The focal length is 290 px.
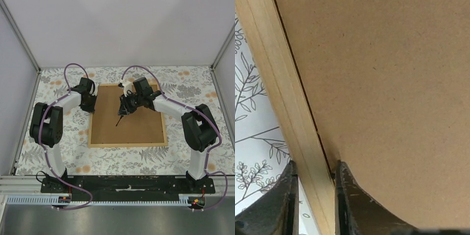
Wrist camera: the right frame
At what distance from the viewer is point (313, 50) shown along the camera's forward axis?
5.12 inches

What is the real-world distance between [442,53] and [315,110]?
6.4 centimetres

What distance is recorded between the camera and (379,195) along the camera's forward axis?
165 millimetres

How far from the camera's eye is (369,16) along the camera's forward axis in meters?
0.128

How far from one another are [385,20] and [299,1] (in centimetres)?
3.7

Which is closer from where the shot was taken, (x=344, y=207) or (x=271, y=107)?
(x=344, y=207)

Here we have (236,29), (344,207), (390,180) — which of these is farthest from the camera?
(390,180)

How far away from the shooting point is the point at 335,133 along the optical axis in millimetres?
147

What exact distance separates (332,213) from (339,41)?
78 millimetres

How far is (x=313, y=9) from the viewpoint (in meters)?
0.124

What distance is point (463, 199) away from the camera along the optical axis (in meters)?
0.173

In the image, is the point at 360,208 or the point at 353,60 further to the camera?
the point at 353,60

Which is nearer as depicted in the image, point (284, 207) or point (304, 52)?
point (284, 207)

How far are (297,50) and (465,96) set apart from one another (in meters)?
0.083

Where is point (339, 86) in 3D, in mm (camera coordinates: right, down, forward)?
(-6, -14, 138)

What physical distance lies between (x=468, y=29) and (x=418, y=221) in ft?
0.358

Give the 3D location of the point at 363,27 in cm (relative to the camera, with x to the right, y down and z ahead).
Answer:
(0.4, -3.9, 12.9)

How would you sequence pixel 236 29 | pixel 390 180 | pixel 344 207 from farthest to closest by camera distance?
pixel 390 180
pixel 236 29
pixel 344 207

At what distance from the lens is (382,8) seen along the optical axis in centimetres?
12.7

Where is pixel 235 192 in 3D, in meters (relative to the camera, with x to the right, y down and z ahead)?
(-0.068, 0.043, 0.160)

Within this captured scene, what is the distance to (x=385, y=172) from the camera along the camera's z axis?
160mm

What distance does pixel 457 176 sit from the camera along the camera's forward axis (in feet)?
0.546
